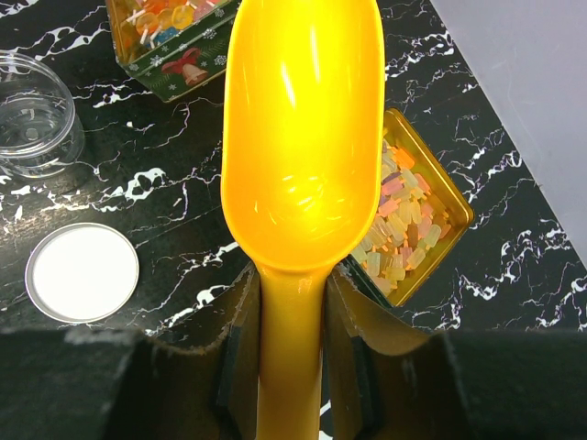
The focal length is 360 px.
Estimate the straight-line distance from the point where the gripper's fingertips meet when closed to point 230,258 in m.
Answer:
0.225

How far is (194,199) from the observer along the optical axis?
1.192ft

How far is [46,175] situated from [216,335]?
0.326 meters

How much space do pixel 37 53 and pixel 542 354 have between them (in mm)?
444

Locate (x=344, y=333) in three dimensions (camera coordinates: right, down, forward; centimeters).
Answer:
(1.2, 2.8, 9.1)

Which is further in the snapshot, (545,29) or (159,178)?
(545,29)

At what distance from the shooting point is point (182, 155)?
1.210ft

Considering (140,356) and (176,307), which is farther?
(176,307)

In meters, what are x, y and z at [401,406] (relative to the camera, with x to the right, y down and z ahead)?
(0.017, 0.029, 0.057)

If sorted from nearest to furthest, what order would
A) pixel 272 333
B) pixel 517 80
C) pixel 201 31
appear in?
pixel 272 333 → pixel 201 31 → pixel 517 80

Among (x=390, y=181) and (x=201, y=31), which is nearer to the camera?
(x=201, y=31)

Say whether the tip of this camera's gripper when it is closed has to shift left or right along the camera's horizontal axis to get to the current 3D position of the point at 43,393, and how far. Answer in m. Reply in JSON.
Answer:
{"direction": "left", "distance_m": 0.020}

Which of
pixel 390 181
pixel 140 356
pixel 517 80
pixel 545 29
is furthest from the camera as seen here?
pixel 517 80

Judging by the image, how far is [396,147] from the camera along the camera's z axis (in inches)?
17.80

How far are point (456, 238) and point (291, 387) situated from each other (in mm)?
355

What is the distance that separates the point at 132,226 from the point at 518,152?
569mm

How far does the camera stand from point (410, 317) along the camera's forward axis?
42.5 centimetres

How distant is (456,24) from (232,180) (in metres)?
0.588

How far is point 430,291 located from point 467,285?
0.204 feet

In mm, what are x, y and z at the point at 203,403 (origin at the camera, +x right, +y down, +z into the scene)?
(-17, 32, 64)

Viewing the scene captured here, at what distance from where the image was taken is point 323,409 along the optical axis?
0.363 metres

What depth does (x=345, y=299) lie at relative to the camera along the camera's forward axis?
103 mm

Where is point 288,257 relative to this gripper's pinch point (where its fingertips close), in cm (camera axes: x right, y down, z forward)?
(-0.1, -0.9, -3.1)

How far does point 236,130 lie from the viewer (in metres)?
0.129

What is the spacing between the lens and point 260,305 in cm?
12.4

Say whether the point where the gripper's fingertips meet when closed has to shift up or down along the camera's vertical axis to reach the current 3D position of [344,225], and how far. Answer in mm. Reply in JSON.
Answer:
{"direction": "up", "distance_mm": 19}

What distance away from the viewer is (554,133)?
515 mm
